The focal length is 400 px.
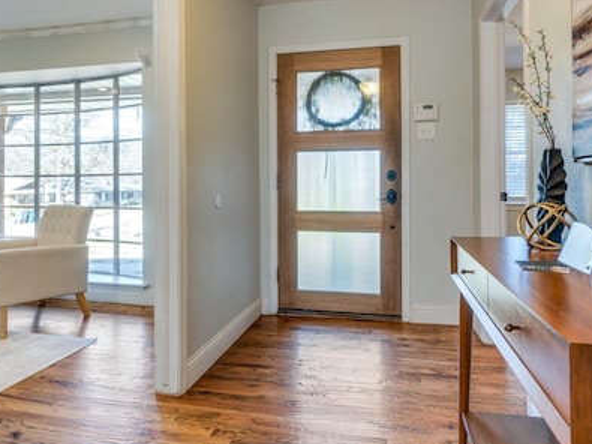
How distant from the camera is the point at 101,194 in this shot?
4114 millimetres

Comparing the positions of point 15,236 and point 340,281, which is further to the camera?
point 15,236

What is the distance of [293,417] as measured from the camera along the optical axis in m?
1.93

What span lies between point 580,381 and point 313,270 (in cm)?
279

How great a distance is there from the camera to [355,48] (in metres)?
3.03

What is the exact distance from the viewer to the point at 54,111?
4.16 metres

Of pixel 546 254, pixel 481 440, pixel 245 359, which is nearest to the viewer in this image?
pixel 546 254

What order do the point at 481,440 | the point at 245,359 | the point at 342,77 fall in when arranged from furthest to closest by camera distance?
the point at 342,77 > the point at 245,359 > the point at 481,440

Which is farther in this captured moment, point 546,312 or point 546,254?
point 546,254

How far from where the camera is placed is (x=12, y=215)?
4340 mm

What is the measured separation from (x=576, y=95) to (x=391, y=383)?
5.37 ft

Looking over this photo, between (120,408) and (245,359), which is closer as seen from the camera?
(120,408)

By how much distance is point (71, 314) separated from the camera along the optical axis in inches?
137

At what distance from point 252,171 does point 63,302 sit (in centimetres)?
220

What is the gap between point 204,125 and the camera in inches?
90.9

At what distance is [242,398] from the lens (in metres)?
2.11

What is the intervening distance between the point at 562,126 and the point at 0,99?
511cm

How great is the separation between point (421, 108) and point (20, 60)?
3.70 metres

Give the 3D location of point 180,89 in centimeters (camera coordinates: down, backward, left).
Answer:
(-68, -201, 59)

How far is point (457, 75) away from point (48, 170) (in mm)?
4045

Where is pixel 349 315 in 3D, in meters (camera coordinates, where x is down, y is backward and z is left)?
(0.73, -3.30, -0.43)

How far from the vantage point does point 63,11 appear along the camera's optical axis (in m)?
3.32

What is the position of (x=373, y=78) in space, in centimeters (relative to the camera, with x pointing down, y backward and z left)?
(-113, -305, -61)
